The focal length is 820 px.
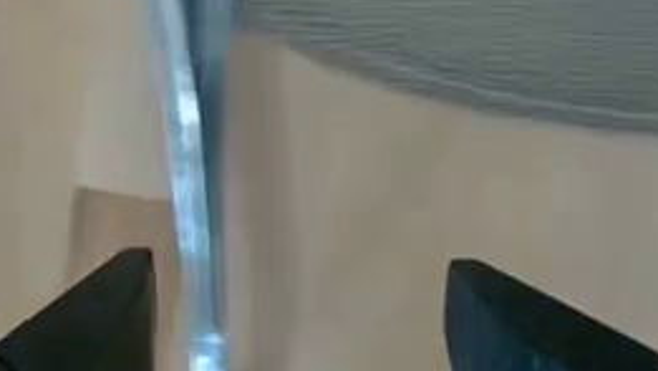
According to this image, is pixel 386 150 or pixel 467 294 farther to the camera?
pixel 386 150

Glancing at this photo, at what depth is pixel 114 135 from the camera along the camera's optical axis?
14.5cm

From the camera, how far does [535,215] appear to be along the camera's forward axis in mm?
156

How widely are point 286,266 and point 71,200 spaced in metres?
0.042

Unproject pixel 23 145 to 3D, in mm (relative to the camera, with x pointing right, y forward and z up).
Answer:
(-56, 144, 7)

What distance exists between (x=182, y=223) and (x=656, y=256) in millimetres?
89

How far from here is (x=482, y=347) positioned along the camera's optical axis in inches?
3.77

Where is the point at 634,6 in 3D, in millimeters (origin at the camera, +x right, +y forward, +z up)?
(51, 144, 31)

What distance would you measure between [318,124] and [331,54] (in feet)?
0.043

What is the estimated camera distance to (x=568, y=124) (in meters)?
0.150

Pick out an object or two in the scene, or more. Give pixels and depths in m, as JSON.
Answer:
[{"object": "spoon", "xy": [187, 167], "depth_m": 0.148}]

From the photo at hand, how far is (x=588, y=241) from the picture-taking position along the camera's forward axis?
0.159 meters

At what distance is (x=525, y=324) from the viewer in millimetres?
88

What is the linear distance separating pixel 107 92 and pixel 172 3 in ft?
0.065

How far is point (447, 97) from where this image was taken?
14.7cm

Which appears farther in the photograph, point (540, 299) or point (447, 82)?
point (447, 82)

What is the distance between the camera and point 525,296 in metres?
0.096
